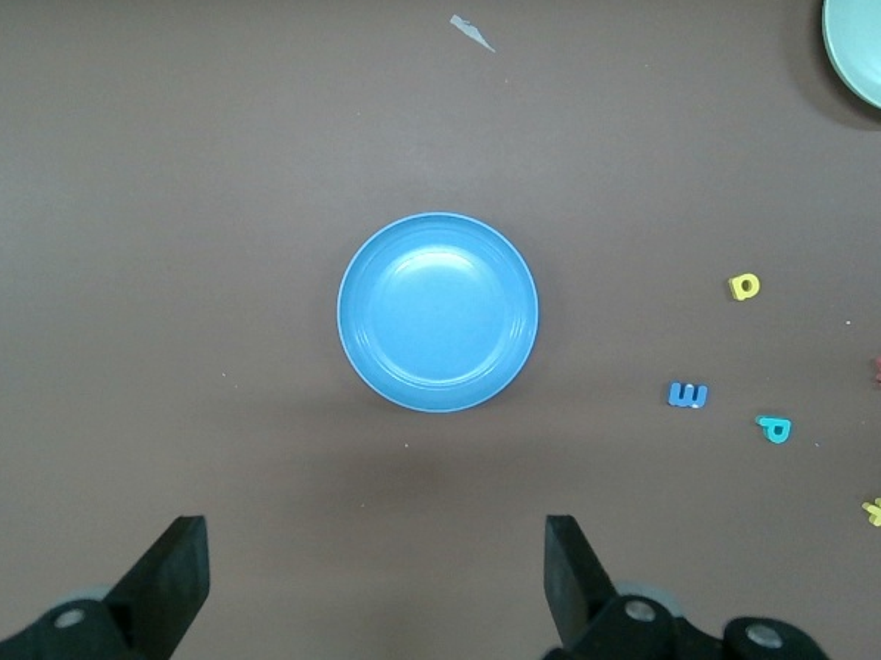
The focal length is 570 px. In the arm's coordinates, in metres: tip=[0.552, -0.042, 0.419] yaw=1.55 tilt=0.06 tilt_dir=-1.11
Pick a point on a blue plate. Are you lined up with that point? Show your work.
Blue plate: at (438, 314)
Spot straight below the gripper: (426, 325)
Gap right in the picture ≈ 0.012 m
Gap up in the picture ≈ 0.011 m
Picture right, in the arm's axes = (cos(yaw), sin(yaw)) = (cos(1.55), sin(1.55)) = (0.021, 1.000)
Picture up, in the arm's axes = (-sin(yaw), cos(yaw)) = (-1.000, 0.021)
Move = gap right × picture right + gap up × picture up = 0.012 × (0.021, 1.000) + 0.011 × (-1.000, 0.021) = (-0.011, 0.012) m
New position = tip + move = (0.552, -0.042) + (-0.011, 0.012) = (0.541, -0.030) m
Distance to move = √((-0.011)² + 0.012²) = 0.016 m
Lined up (within 0.02 m)? 0.016 < 0.02, so yes
